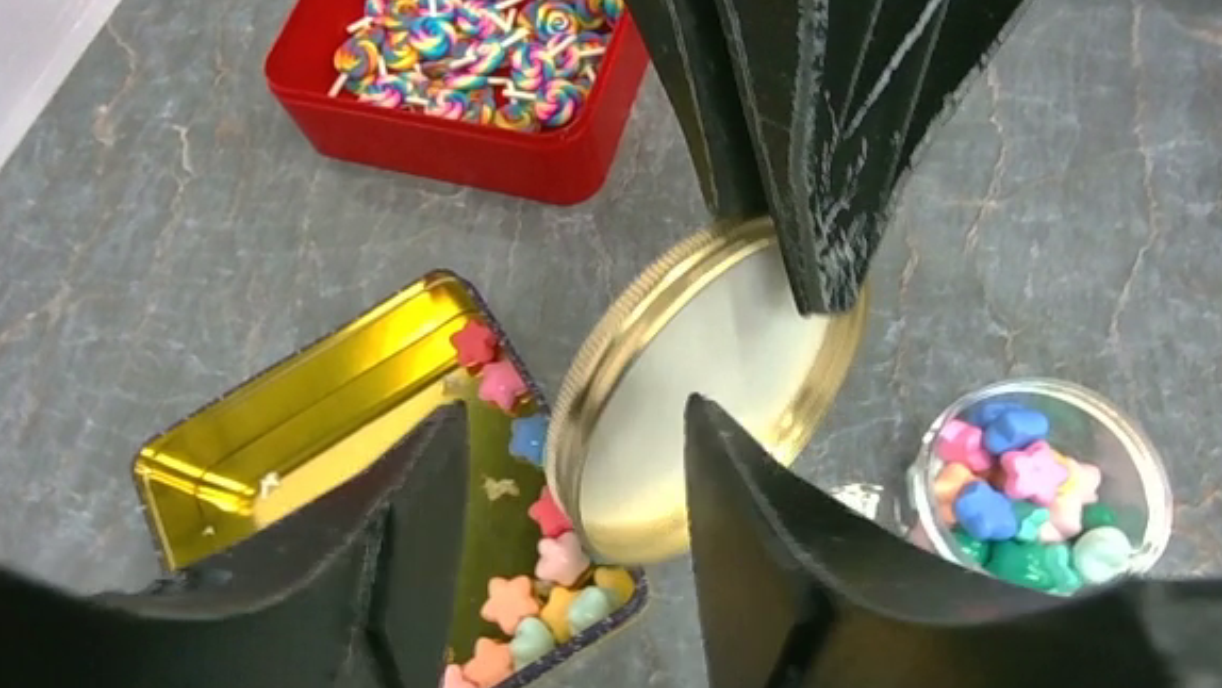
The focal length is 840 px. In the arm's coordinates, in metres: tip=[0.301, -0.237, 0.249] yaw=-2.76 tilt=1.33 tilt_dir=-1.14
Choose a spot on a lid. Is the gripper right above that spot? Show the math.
Lid: at (707, 324)
Where the gripper would land: (576, 422)
Offset right in the picture ≈ 0.025 m
Offset up in the picture ≈ 0.018 m
Picture right, in the arm's axes = (cos(yaw), sin(yaw)) = (cos(-2.76), sin(-2.76)) = (-0.928, -0.372)
Picture up, in the arm's axes = (-sin(yaw), cos(yaw)) = (0.372, -0.928)
Move = offset right · picture right + offset up · picture up = 0.025 · (-0.928, -0.372) + 0.018 · (0.372, -0.928) = (-0.017, -0.026) m
Goal = tip + move = (0.301, -0.237) + (-0.017, -0.026) = (0.284, -0.263) m
Distance to move = √((-0.017)² + (-0.026)²) = 0.031 m
Lined up (within 0.02 m)? 0.031 ≥ 0.02, so no
